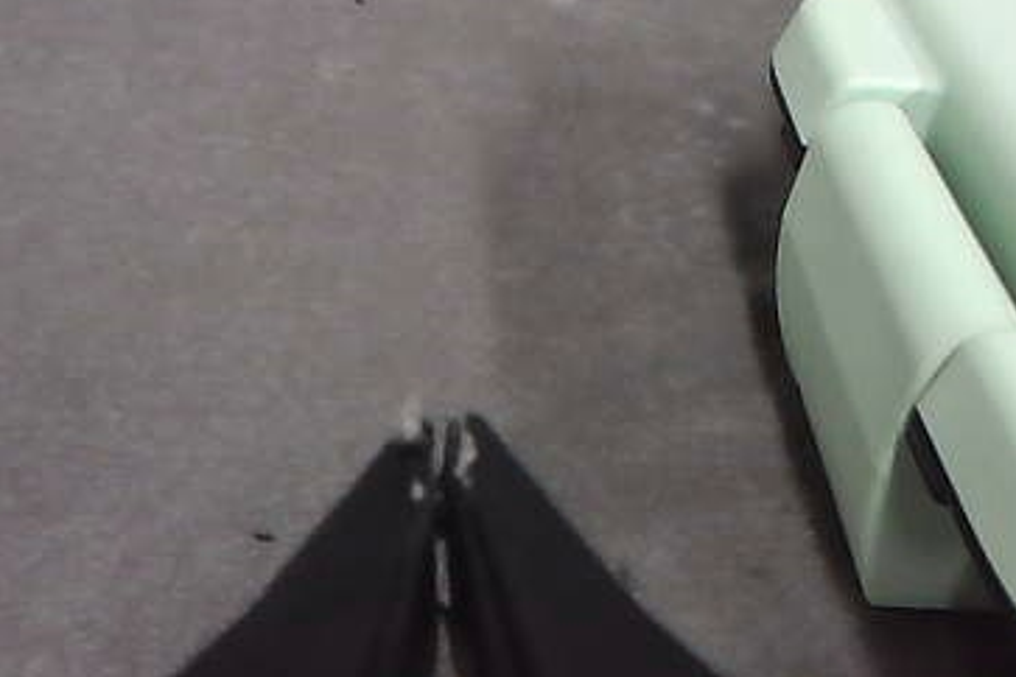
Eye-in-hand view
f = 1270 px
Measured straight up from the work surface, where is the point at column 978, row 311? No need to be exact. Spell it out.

Seven centimetres.

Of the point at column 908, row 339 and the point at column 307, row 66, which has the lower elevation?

The point at column 307, row 66.

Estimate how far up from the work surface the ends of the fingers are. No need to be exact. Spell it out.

Eleven centimetres.

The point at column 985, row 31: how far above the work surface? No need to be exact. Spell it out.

Nine centimetres.

